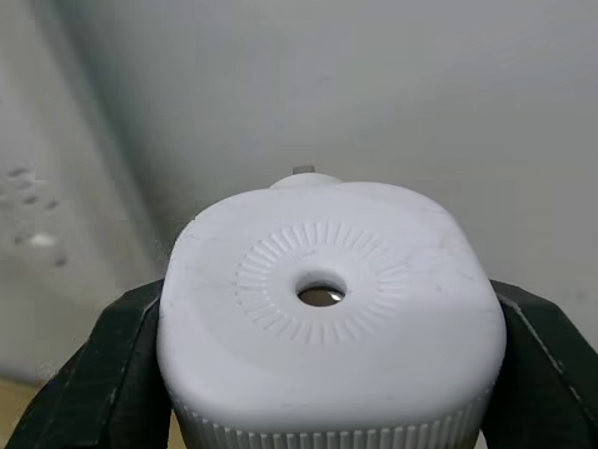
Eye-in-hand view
The estimated depth of the spot at (532, 368) from the camera is 2.8 inches.
Straight-line distance, the heater at (328, 329) to the spot at (452, 243): 1.2 inches.
In camera coordinates, the heater at (328, 329) has a depth of 2.9 inches.
The camera's distance to the spot at (583, 358) comes out to 2.7 inches.
distance from the spot at (318, 259) to the spot at (583, 358) is roughly 1.6 inches
